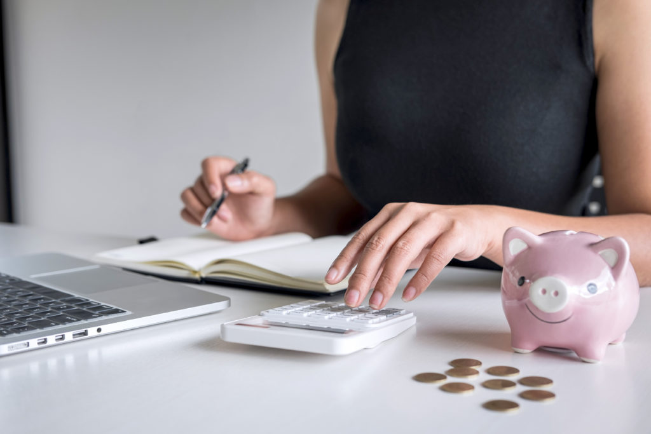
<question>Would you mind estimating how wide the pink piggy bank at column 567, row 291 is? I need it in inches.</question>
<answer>approximately 3.9 in</answer>
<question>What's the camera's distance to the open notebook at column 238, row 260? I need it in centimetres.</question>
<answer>approximately 99.0 cm</answer>
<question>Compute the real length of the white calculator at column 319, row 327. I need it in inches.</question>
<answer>approximately 5.8 in</answer>
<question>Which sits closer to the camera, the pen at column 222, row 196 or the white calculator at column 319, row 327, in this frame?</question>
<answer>the white calculator</answer>
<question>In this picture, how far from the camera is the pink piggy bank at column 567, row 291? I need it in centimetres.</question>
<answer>approximately 73.3 cm</answer>
